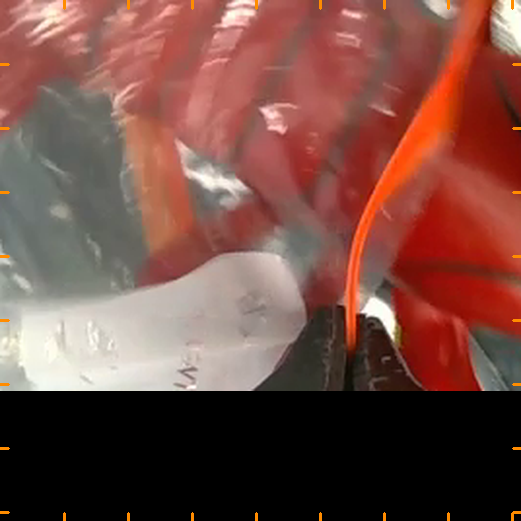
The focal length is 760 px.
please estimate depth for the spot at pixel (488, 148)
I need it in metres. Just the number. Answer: 0.130
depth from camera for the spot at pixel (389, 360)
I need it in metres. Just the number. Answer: 0.115
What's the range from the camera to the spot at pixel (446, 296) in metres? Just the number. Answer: 0.140
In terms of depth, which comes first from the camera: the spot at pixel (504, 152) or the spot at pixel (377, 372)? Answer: spot at pixel (377, 372)
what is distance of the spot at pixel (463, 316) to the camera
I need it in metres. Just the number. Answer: 0.140
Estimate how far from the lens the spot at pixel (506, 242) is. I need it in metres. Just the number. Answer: 0.129
